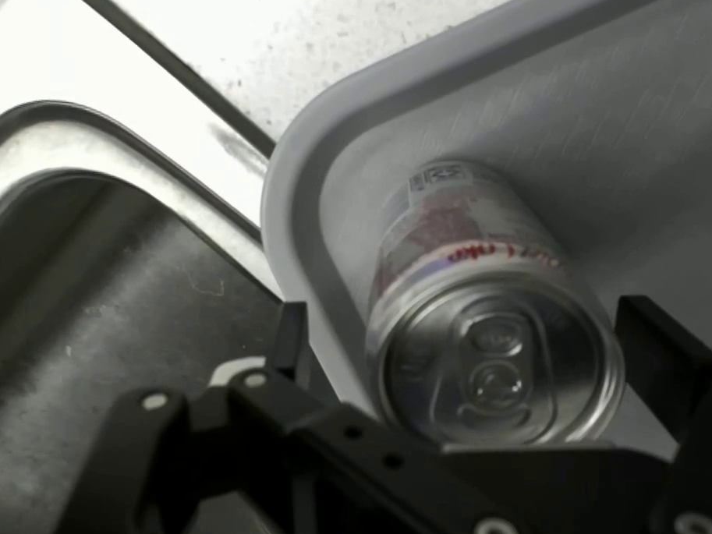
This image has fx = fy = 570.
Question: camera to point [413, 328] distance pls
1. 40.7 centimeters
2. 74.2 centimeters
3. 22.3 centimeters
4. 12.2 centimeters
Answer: 4

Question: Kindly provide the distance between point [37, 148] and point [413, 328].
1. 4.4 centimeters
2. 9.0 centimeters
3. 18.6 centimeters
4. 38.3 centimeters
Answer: 3

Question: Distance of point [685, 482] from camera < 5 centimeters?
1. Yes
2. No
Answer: 2

